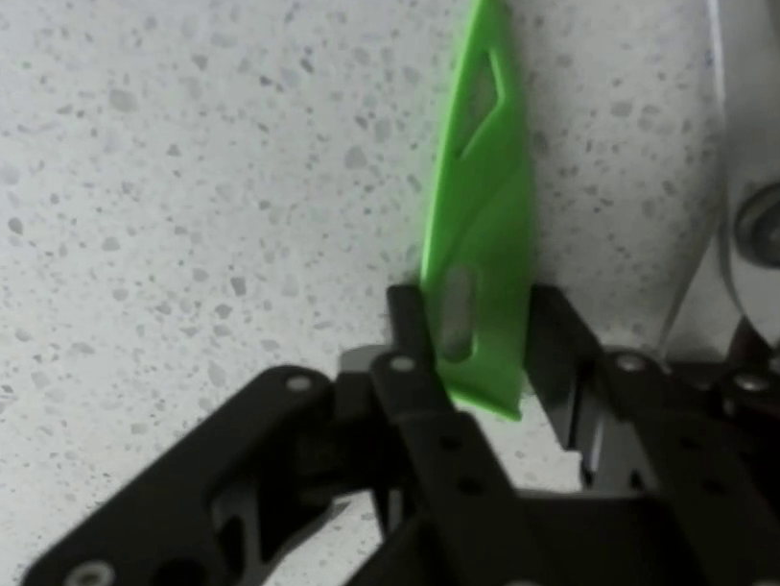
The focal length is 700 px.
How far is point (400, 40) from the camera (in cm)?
14.1
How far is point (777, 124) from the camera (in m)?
0.139
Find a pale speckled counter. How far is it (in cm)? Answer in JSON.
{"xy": [155, 204], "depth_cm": 15.9}
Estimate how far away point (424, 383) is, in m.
0.122
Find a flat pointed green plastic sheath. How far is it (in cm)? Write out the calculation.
Position in the image: (491, 183)
Endpoints: (430, 195), (535, 203)
Span in pixels = sqrt((535 - 430)**2 + (203 - 195)**2) = 105 px
Physical span ~ 2.4 cm
Depth = focal length * physical span / span in pixels = 700 * 2.4 / 105 = 16.0 cm
